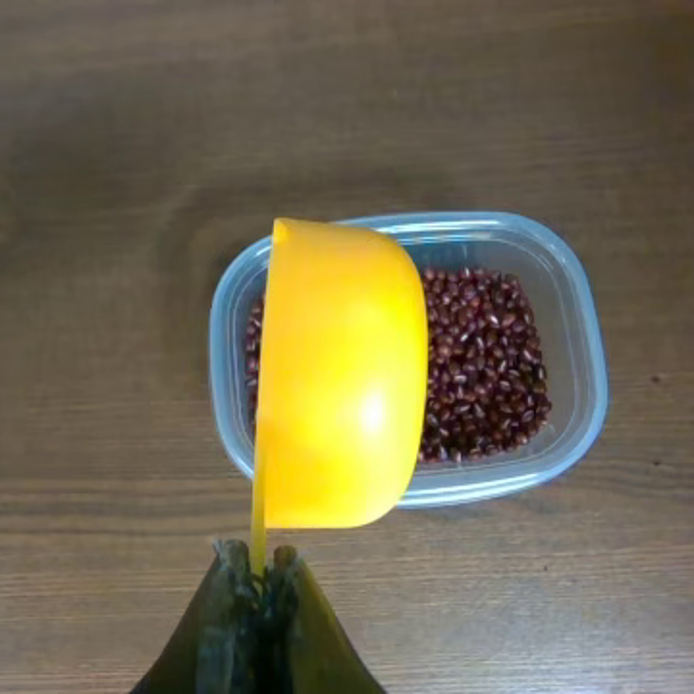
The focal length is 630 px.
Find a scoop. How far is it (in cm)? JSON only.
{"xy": [344, 330], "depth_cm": 9.6}
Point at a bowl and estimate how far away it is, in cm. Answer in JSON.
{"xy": [502, 241], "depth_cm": 27.2}
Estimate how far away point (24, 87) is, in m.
0.379
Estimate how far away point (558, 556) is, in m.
0.308
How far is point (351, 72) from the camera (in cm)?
36.8
